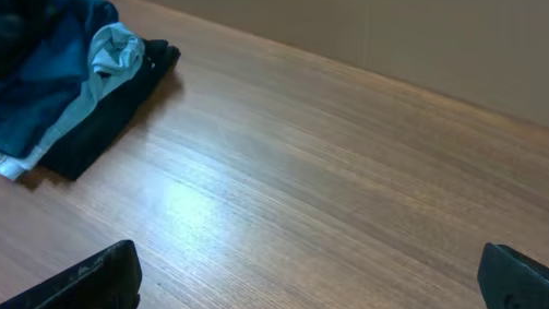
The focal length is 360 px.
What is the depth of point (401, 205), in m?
0.435
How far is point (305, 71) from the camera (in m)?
0.565
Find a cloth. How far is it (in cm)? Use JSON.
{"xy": [122, 49], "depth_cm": 52.0}
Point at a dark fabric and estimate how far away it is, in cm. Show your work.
Location: (79, 147)
Opposite edges: (57, 172), (169, 46)
Size in pixels = √((169 − 57)² + (172 − 46)²) = 169 px
Real size ≈ 25.8 cm
Depth = focal length × real size ÷ size in pixels = 360 × 25.8 ÷ 169 = 55.0 cm
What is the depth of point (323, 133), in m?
0.501
